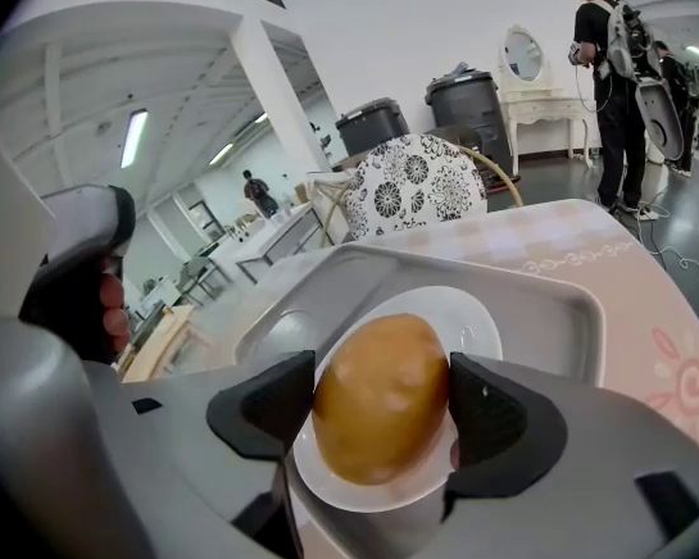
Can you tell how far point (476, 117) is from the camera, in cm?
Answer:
Around 94.2 cm.
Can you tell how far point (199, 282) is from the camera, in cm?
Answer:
Around 329.1 cm.
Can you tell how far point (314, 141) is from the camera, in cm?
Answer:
Around 145.8 cm.
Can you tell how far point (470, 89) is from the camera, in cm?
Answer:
Around 81.4 cm.
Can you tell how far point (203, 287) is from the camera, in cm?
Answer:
Around 338.4 cm.
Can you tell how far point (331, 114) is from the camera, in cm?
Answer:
Around 349.7 cm.
